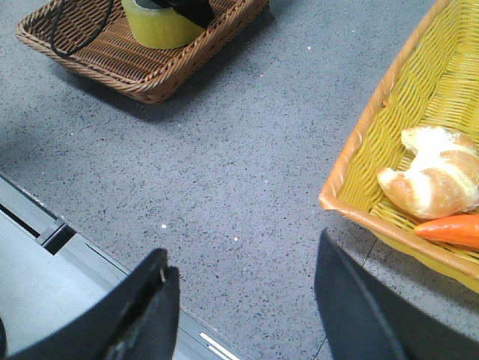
Input: With depth measured from the camera, does `depth(the carrot @ (458, 229)) < depth(the tape @ (159, 28))` hold?
Output: Yes
Input: If I drag the tape @ (159, 28) straight toward the carrot @ (458, 229), which way does it move in the image, right or left?
Output: Right
Input: Which direction, right or left, should a viewer glance to move from the tape @ (159, 28) over to the carrot @ (458, 229) in this picture?
Output: Right
